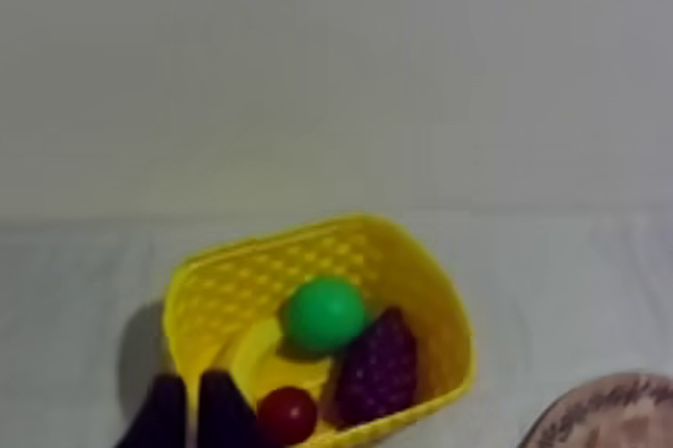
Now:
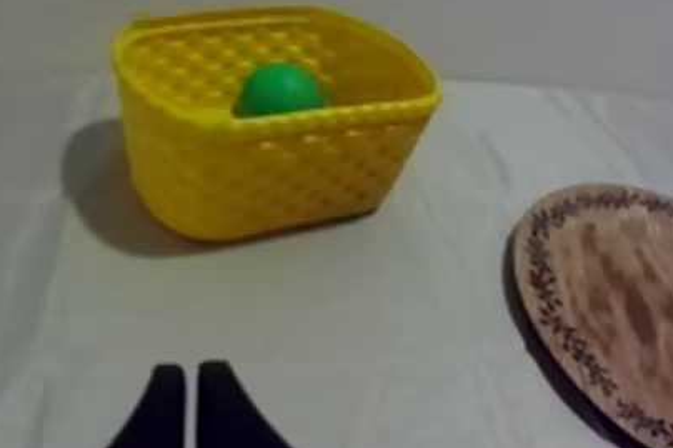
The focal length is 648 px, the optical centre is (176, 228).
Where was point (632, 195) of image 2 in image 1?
[643, 385]
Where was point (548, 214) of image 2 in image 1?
[557, 426]
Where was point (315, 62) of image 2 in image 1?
[361, 259]
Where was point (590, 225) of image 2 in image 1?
[594, 431]
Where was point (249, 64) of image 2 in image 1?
[296, 271]
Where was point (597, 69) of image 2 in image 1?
[642, 193]
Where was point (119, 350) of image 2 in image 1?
out of view
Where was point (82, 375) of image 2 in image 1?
out of view
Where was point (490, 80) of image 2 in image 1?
[534, 212]
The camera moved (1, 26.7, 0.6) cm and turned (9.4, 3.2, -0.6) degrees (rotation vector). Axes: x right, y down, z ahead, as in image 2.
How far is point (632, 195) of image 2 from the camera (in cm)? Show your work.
Match in image 1: (643, 385)
Lens distortion: too large to triangulate
Depth ≈ 48.1 cm
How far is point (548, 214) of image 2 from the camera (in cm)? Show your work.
Match in image 1: (557, 426)
Lens distortion: too large to triangulate
Depth ≈ 46.0 cm
